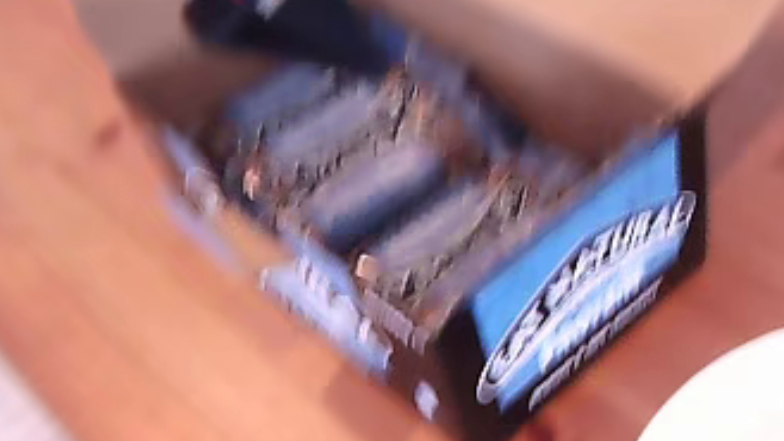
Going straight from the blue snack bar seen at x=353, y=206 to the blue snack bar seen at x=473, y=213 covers 5 cm.
